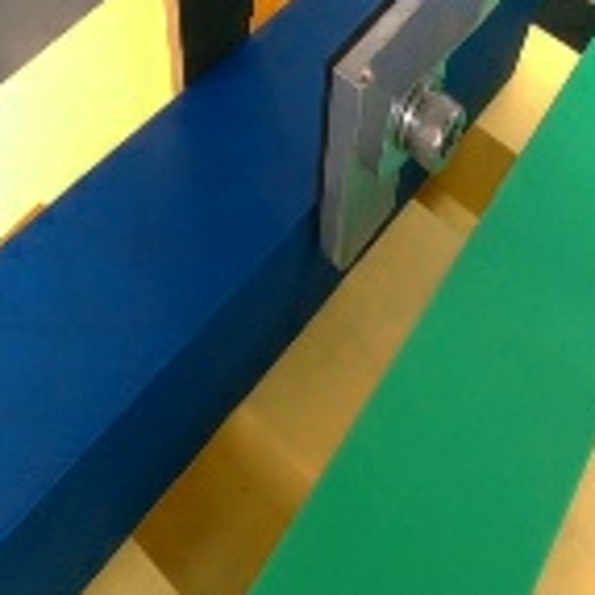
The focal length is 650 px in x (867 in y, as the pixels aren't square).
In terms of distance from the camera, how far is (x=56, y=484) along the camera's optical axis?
0.365 ft

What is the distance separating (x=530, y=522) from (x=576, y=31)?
21.8 cm

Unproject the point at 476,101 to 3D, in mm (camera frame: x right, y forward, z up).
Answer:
(54, 201, 45)

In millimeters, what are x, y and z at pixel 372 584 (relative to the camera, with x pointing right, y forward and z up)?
(12, 111, -36)

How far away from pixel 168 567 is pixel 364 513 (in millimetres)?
62

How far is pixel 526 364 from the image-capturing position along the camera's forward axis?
0.436 feet

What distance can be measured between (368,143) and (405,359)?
0.033 metres

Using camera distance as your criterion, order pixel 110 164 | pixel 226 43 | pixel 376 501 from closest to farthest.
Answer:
pixel 376 501, pixel 110 164, pixel 226 43

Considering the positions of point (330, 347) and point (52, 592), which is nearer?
point (52, 592)

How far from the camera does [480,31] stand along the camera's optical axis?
0.180 metres

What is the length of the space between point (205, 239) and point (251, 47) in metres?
0.050

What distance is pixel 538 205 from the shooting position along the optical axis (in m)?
0.152

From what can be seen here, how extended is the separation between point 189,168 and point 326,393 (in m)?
0.051

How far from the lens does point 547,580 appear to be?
14.3cm

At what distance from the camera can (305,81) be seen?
162 mm

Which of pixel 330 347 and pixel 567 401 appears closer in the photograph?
pixel 567 401

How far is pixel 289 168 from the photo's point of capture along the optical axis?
5.80 inches

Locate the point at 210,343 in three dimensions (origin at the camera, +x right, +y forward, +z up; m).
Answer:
(-0.018, 0.131, -0.007)

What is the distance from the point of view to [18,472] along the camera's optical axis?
11.2 centimetres

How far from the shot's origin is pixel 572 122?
0.166 meters

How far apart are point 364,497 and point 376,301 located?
0.058m

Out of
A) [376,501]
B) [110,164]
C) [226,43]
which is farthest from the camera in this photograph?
[226,43]
